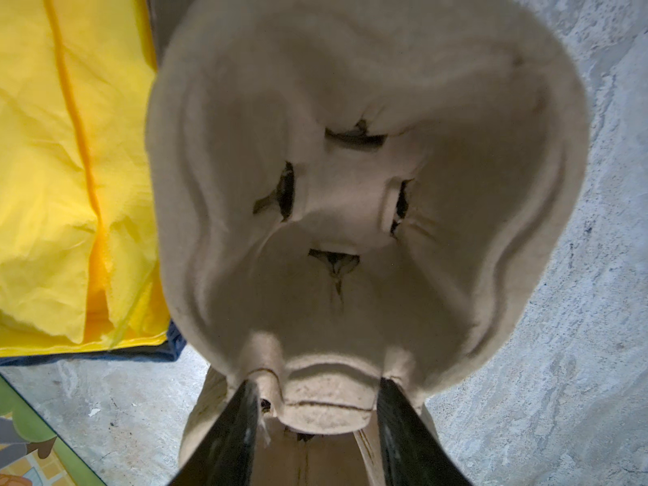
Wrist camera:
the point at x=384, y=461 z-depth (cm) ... 9
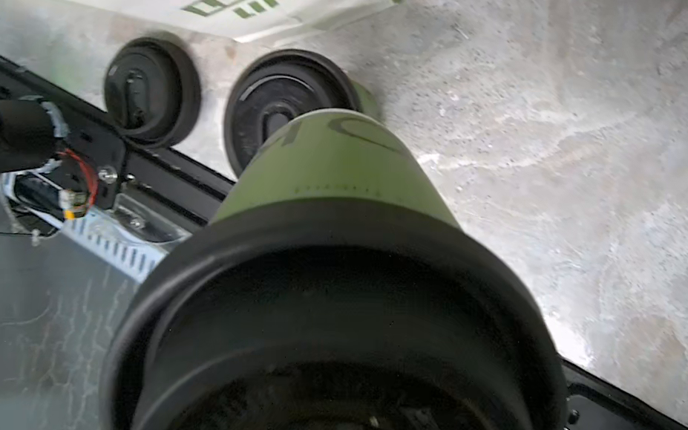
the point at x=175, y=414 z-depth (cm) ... 7
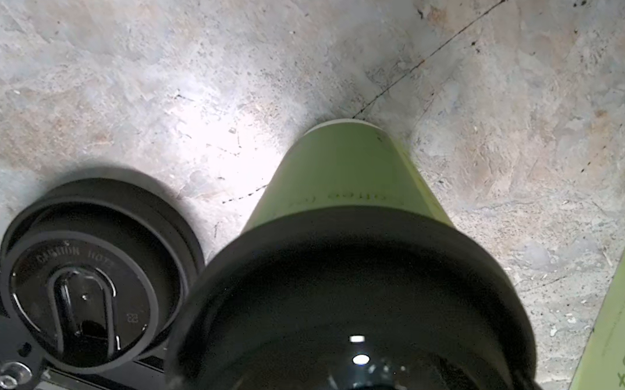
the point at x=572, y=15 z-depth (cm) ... 16
